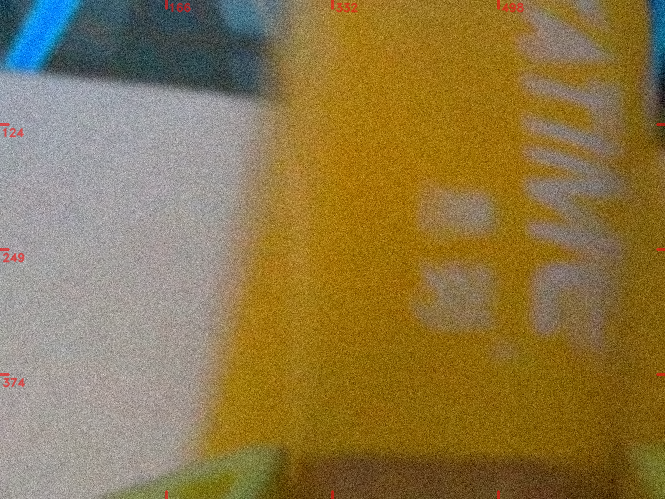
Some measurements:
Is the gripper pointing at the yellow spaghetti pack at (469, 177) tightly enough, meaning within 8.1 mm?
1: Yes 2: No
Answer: 2
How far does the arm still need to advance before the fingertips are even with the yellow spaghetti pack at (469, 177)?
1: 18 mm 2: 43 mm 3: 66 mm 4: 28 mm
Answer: 2
